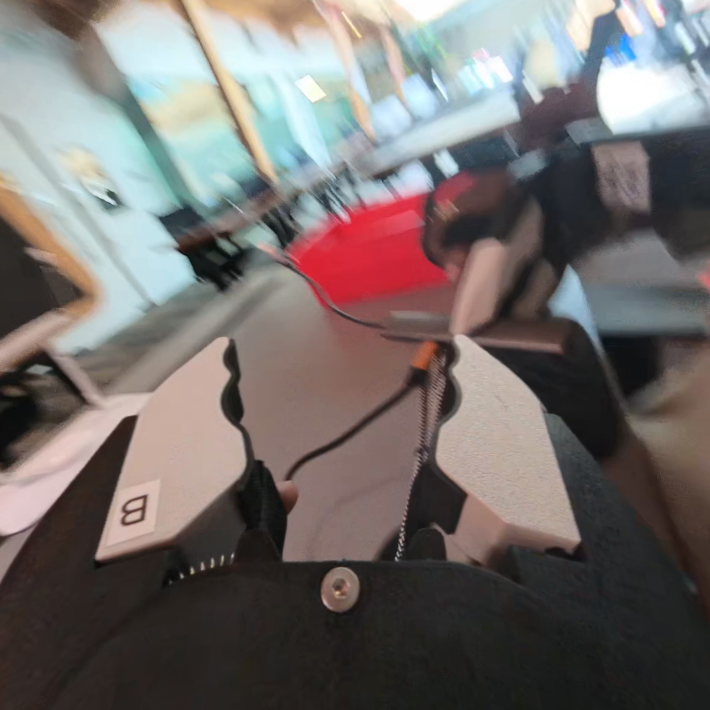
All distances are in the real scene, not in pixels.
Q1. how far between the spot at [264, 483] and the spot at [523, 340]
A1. About 21.1 centimetres, straight-line.

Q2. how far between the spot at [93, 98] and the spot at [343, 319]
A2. About 619.9 centimetres, straight-line.

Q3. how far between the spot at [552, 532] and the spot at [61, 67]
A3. About 654.5 centimetres, straight-line.

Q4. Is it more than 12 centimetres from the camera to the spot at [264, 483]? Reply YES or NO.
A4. YES

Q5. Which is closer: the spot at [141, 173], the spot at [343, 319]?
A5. The spot at [343, 319] is the nearer one.

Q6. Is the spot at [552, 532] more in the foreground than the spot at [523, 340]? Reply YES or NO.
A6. YES

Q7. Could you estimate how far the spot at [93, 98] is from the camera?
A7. Its depth is about 438.2 centimetres.

